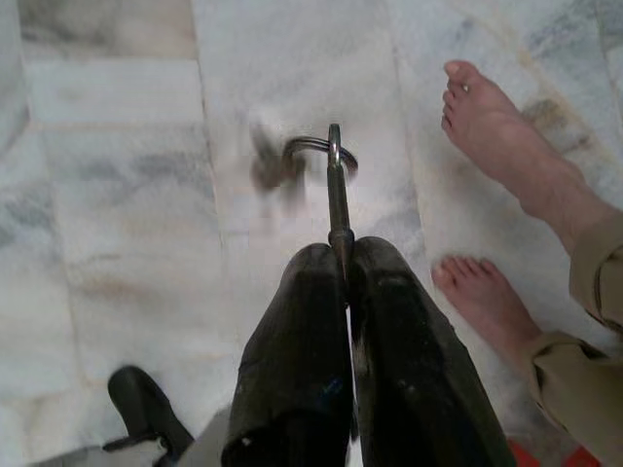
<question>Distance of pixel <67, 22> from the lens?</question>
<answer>around 27.1 inches</answer>
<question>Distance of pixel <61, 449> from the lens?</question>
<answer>around 25.7 inches</answer>
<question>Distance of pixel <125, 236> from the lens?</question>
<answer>around 26.0 inches</answer>
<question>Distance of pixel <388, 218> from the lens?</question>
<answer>around 24.8 inches</answer>
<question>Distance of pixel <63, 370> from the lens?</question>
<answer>around 25.9 inches</answer>
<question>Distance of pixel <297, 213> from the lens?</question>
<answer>around 25.0 inches</answer>
